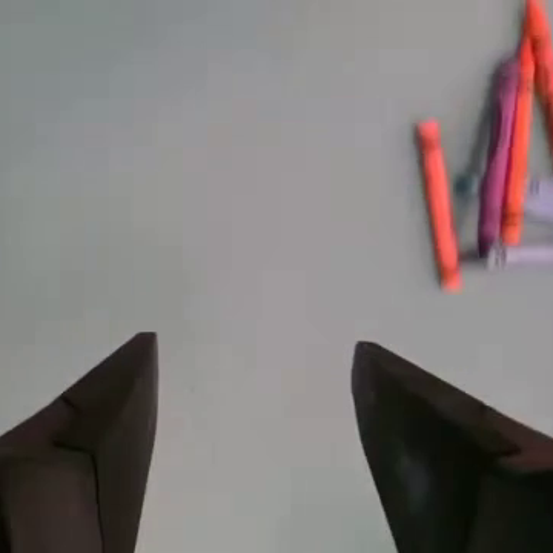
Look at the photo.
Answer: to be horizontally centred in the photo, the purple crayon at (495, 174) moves left.
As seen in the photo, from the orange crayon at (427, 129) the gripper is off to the left.
